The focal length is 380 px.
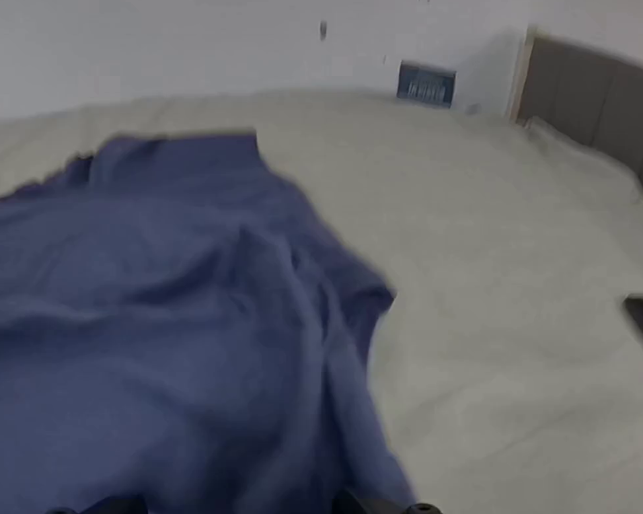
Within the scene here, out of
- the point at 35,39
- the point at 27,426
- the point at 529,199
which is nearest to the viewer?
the point at 27,426

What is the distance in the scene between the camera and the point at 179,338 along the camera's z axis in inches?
8.66

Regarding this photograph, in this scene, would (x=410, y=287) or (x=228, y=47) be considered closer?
(x=410, y=287)

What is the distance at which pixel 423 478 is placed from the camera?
0.137 metres

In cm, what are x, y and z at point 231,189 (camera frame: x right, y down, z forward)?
(-8.9, -7.1, 37.4)

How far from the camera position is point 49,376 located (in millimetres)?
180

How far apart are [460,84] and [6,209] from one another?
116.2cm

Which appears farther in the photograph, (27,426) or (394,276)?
(394,276)

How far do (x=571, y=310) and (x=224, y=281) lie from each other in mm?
273

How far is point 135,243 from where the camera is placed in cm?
29.0

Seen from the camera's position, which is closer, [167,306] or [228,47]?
[167,306]

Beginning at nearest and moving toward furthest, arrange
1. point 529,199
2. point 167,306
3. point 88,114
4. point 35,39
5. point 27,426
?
point 27,426
point 167,306
point 529,199
point 88,114
point 35,39

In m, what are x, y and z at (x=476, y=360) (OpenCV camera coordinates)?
(0.090, 0.055, 0.201)

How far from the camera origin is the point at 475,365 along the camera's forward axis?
197 mm

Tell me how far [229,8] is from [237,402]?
982 millimetres

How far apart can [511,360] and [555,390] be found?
34mm

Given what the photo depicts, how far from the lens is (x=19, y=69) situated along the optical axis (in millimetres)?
741

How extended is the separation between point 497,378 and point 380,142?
1.287ft

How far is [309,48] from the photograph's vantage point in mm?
931

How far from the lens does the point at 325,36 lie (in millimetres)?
921

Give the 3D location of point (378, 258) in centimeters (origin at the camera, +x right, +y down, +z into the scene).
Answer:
(4.0, 0.0, 26.6)

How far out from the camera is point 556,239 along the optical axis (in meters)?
0.360

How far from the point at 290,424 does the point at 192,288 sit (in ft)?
0.421
